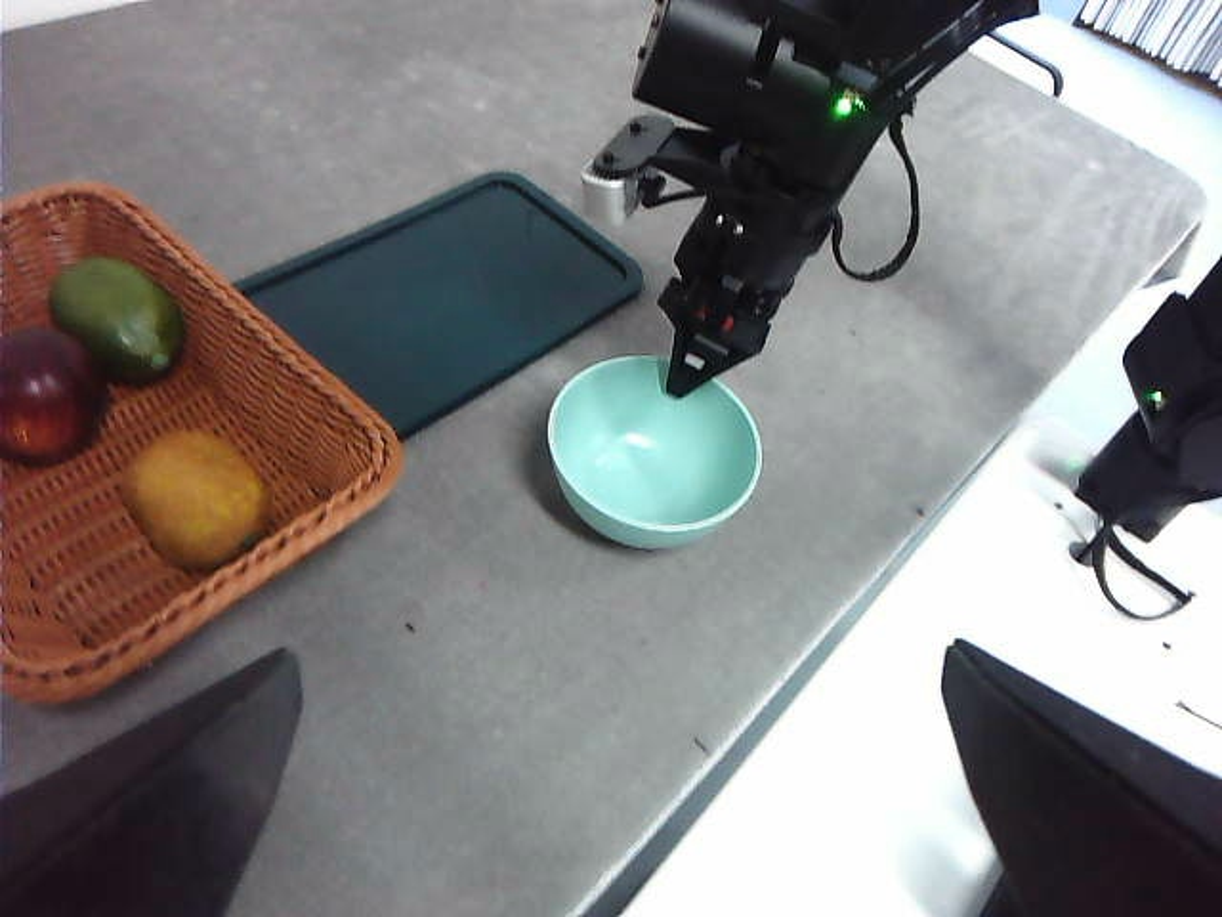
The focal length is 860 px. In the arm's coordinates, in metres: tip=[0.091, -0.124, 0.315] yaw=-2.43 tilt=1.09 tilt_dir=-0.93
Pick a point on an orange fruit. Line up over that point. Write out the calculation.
Orange fruit: pixel (193, 497)
Where the gripper would land: below the image
Offset right in the image ≈ -0.175 m
Offset up in the image ≈ 0.197 m
Image right, in the arm's axes = (cos(yaw), sin(yaw)) = (cos(-2.43), sin(-2.43)) = (-0.757, -0.653)
Image up, in the arm's axes = (-sin(yaw), cos(yaw)) = (0.653, -0.757)
Move = offset right * image right + offset up * image up = -0.175 * (-0.757, -0.653) + 0.197 * (0.653, -0.757) = (0.261, -0.035) m
New position = tip + move = (0.091, -0.124) + (0.261, -0.035) = (0.352, -0.159) m
Distance to move = sqrt(0.261^2 + (-0.035)^2) = 0.263 m
Already lined up (within 0.02 m)? 0.263 >= 0.02, so no
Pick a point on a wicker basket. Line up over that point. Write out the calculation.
Wicker basket: pixel (289, 409)
Where the gripper would land: below the image
Offset right in the image ≈ -0.152 m
Offset up in the image ≈ 0.268 m
Image right, in the arm's axes = (cos(yaw), sin(yaw)) = (cos(-2.43), sin(-2.43)) = (-0.757, -0.653)
Image up, in the arm's axes = (-sin(yaw), cos(yaw)) = (0.653, -0.757)
Move = offset right * image right + offset up * image up = -0.152 * (-0.757, -0.653) + 0.268 * (0.653, -0.757) = (0.290, -0.104) m
New position = tip + move = (0.091, -0.124) + (0.290, -0.104) = (0.381, -0.228) m
Distance to move = sqrt(0.290^2 + (-0.104)^2) = 0.308 m
Already lined up (within 0.02 m)? 0.308 >= 0.02, so no
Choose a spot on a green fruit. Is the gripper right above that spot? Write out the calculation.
Green fruit: pixel (121, 316)
Where the gripper would land: below the image
Offset right in the image ≈ -0.241 m
Offset up in the image ≈ 0.302 m
Image right, in the arm's axes = (cos(yaw), sin(yaw)) = (cos(-2.43), sin(-2.43)) = (-0.757, -0.653)
Image up, in the arm's axes = (-sin(yaw), cos(yaw)) = (0.653, -0.757)
Move = offset right * image right + offset up * image up = -0.241 * (-0.757, -0.653) + 0.302 * (0.653, -0.757) = (0.380, -0.071) m
New position = tip + move = (0.091, -0.124) + (0.380, -0.071) = (0.471, -0.195) m
Distance to move = sqrt(0.380^2 + (-0.071)^2) = 0.387 m
Lined up (within 0.02 m)? 0.387 >= 0.02, so no
